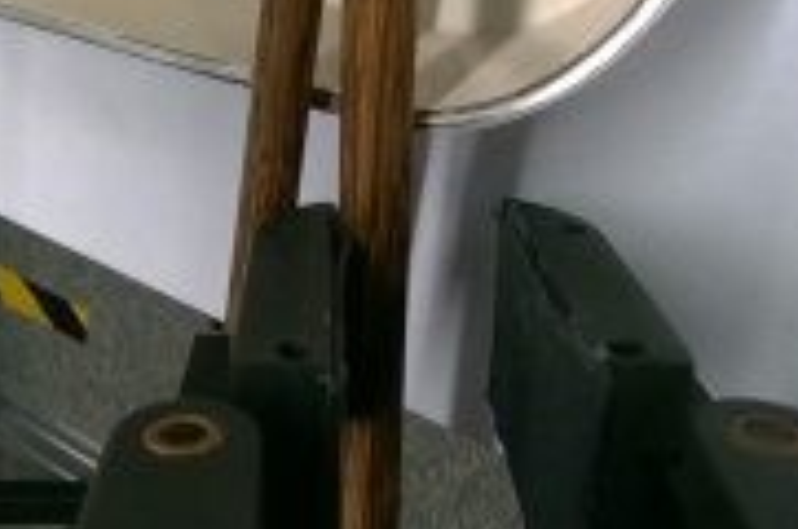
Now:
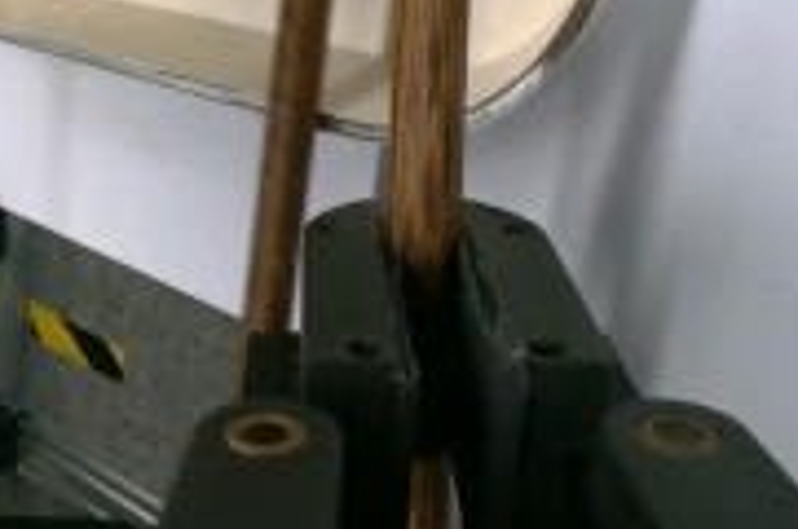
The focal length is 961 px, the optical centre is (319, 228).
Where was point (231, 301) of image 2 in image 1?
[208, 295]
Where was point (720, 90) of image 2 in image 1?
out of view
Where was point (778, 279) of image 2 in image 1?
out of view
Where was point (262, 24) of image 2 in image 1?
out of view
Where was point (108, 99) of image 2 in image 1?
[64, 67]
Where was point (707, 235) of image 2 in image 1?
out of view
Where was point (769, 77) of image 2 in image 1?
out of view
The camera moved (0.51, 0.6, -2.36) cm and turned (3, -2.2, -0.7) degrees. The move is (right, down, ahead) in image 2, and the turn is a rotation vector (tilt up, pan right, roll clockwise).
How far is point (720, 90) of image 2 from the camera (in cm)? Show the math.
Same point in image 1: out of view, so can't triangulate
Estimated depth ≈ 11.6 cm
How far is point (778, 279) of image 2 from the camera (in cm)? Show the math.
Same point in image 1: out of view, so can't triangulate
Estimated depth ≈ 11.6 cm
